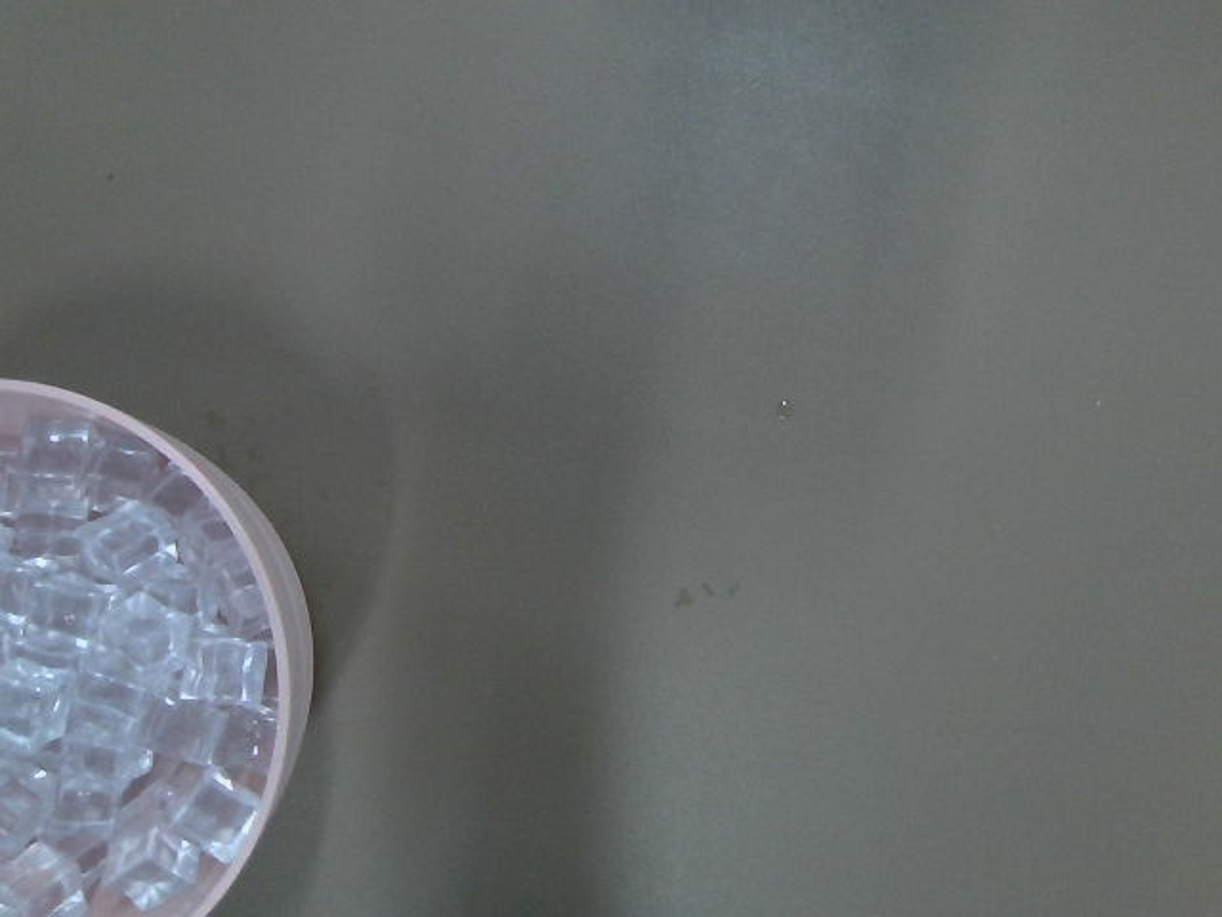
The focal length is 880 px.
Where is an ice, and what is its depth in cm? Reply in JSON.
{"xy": [226, 667], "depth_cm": 31.1}
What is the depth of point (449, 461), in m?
0.37
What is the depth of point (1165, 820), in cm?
35.2
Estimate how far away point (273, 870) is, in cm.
36.8
